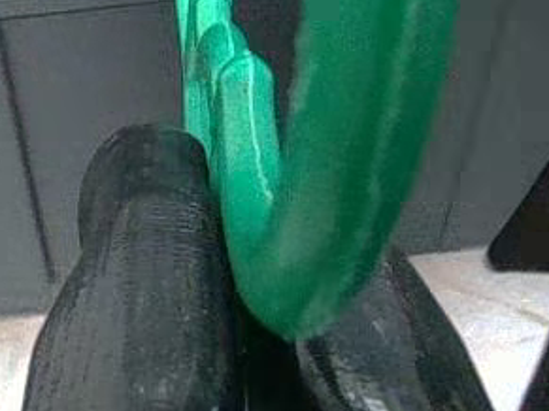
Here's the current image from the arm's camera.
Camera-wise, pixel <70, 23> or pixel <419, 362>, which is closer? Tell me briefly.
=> I'd say pixel <419, 362>.
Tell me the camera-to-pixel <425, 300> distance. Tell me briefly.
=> Its depth is about 6.9 cm.
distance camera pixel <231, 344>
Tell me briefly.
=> Pixel <231, 344> sits about 6.4 cm away.
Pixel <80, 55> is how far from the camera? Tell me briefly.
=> The depth is 55.5 cm.
